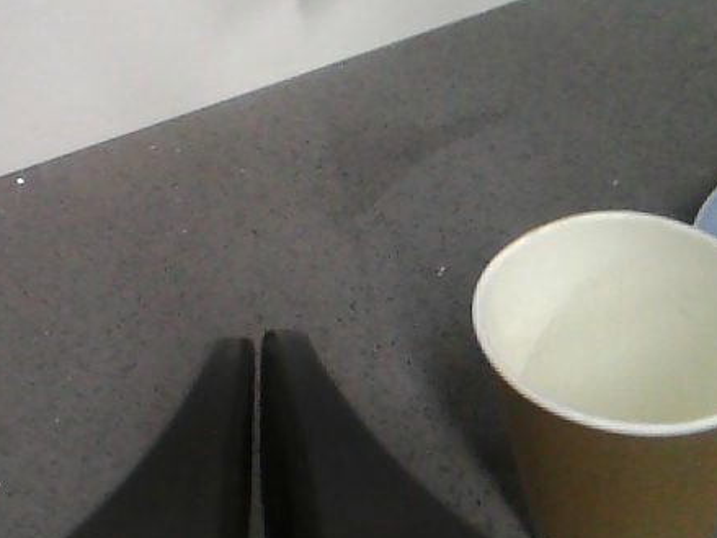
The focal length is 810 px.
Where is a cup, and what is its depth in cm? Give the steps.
Position in the image: (631, 390)
Opposite edges: (537, 537), (676, 221)
Size in the image = sqrt((676 - 537)^2 + (537 - 221)^2) = 345 px
Physical size ≈ 12.9 cm
Depth = focal length * physical size / size in the image = 810 * 12.9 / 345 = 30.3 cm
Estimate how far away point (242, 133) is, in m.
0.598
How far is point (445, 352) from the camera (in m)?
0.400
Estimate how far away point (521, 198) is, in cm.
47.4
